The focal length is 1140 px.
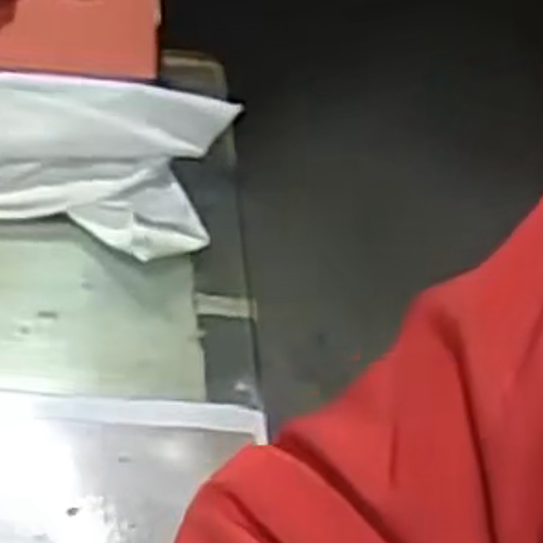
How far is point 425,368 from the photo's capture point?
24.4 cm

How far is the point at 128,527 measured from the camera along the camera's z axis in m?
0.397

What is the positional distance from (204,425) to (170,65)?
34.5 cm

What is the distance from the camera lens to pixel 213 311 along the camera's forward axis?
1.721ft

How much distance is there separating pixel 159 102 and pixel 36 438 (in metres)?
0.239

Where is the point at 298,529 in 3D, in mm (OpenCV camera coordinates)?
(6, 60, 264)

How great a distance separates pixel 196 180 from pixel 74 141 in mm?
67

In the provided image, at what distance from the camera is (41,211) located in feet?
1.849

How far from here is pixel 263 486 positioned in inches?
10.73

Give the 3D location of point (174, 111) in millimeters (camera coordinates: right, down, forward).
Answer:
(-52, -84, 612)

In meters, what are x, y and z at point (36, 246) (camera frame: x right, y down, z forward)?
(-0.114, -0.012, 0.546)

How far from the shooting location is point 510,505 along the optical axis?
221 mm

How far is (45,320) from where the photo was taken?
1.641ft

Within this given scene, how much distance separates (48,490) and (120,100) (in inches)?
10.17

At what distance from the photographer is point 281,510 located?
26.8cm

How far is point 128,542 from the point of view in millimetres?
390
